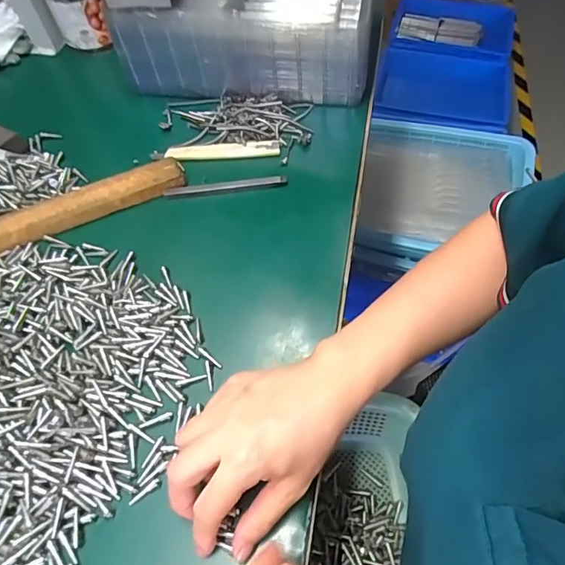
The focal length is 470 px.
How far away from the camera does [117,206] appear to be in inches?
18.63

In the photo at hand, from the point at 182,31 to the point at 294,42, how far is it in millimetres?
117

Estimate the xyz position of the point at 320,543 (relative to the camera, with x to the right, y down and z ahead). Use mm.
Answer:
(34, 225, 412)

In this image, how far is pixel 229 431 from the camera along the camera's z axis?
298 millimetres

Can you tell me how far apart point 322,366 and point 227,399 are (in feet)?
0.217

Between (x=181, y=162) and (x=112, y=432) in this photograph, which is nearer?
(x=112, y=432)

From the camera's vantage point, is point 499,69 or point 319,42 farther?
point 499,69

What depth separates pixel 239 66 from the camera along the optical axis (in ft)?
1.679

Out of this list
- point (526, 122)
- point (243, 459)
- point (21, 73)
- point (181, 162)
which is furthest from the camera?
point (526, 122)

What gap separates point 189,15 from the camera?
1.548 feet

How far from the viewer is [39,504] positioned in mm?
333

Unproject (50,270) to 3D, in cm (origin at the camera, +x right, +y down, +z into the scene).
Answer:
(-20.8, -1.2, 43.8)

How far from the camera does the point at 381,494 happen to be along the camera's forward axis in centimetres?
45.0

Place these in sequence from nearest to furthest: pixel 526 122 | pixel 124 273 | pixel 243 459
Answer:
pixel 243 459 < pixel 124 273 < pixel 526 122

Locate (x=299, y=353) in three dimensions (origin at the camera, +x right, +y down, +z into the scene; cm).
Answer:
(1.4, 5.7, 38.3)

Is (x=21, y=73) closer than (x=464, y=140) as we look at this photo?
Yes

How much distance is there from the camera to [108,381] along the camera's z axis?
0.375 metres

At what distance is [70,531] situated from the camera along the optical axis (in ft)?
1.076

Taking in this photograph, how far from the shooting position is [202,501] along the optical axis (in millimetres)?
294

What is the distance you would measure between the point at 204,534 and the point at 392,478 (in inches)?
8.80

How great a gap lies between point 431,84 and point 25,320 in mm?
1393

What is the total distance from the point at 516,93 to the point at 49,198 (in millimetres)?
1644

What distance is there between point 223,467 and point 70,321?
20.2 centimetres
